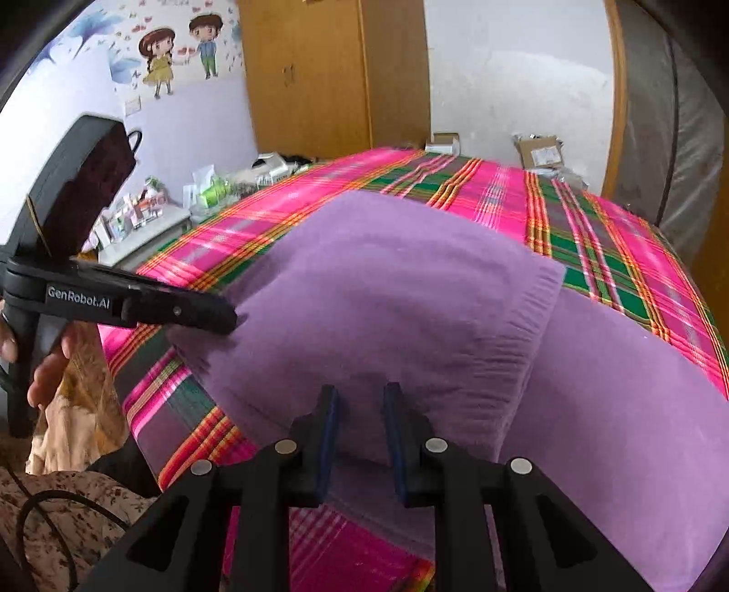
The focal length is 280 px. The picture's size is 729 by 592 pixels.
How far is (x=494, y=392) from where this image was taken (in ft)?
0.368

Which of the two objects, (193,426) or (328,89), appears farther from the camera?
(328,89)

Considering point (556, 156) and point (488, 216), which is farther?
point (556, 156)

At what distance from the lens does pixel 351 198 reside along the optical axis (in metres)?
0.244

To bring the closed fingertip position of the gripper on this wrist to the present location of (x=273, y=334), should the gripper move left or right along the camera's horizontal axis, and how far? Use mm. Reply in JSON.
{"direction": "left", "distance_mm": 53}

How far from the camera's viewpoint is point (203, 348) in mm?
166

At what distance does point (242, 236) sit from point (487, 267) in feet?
0.920

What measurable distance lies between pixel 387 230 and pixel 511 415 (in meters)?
0.154

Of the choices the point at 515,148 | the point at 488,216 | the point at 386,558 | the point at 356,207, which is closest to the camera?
the point at 386,558

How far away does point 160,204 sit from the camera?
937 millimetres

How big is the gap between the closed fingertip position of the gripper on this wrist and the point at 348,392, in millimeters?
8

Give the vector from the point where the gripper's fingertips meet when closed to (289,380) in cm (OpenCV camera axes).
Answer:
(-3.8, -0.4, 0.9)

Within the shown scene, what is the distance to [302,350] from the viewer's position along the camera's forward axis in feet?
0.482

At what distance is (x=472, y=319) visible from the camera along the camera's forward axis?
5.41 inches

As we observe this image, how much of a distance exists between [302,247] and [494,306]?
0.489 feet

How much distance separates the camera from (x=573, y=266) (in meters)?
0.213

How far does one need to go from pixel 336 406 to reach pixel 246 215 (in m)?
0.352

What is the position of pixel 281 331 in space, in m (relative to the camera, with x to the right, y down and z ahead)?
(-0.046, 0.007, 0.158)

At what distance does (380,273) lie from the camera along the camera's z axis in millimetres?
170

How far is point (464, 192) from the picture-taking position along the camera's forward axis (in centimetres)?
35.5

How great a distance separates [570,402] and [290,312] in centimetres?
16.9

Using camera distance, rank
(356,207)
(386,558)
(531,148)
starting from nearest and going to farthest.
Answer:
(386,558) → (356,207) → (531,148)

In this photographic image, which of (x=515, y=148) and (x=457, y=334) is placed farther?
(x=515, y=148)

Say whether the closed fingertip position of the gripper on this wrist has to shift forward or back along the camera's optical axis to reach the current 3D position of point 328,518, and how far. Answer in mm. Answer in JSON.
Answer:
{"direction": "back", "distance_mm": 32}

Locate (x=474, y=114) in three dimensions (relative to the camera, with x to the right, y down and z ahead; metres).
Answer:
(0.574, -1.030, 1.044)

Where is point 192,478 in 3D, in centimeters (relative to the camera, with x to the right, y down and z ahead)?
(-4.6, 4.4, 5.7)

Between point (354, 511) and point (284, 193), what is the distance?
17.46 inches
